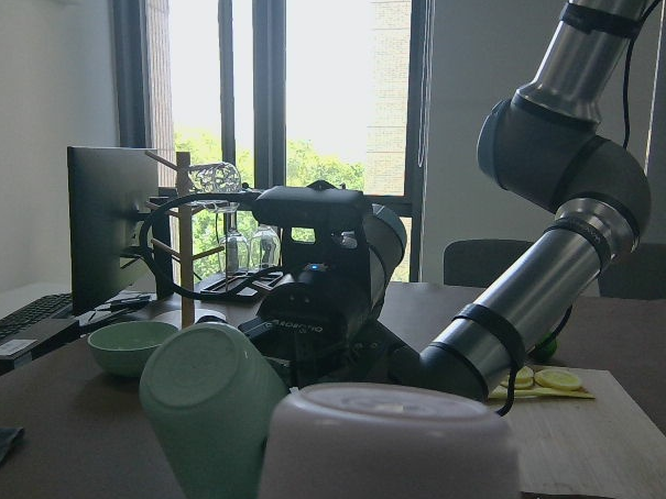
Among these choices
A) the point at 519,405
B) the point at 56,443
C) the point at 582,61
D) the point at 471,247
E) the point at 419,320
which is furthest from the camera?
the point at 471,247

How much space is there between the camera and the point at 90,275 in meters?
1.008

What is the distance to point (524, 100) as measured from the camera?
58.9 centimetres

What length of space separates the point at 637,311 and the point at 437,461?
1.251m

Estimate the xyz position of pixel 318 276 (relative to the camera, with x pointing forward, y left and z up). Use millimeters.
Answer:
(386, 11, -20)

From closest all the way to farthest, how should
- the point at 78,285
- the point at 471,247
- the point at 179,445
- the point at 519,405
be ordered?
the point at 179,445, the point at 519,405, the point at 78,285, the point at 471,247

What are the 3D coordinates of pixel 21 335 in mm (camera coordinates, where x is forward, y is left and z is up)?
(1053, 643, -178)

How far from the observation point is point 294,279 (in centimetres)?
38.5

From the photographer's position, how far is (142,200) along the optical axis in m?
1.288

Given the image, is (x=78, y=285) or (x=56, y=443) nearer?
(x=56, y=443)

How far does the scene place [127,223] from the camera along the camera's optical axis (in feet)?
3.883

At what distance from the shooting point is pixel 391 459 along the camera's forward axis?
0.090 m

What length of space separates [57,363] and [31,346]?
21.7 cm

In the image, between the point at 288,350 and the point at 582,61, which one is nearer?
the point at 288,350

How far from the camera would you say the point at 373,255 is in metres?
0.430

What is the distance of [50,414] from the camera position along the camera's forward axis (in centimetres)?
66.4

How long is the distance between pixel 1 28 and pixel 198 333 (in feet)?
8.445

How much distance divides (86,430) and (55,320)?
61.4cm

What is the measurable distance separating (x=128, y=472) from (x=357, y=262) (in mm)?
360

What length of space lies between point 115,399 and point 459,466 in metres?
0.717

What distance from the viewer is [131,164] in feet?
3.969

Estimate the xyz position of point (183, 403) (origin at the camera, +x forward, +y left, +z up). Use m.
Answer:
(0.258, 0.075, -0.078)
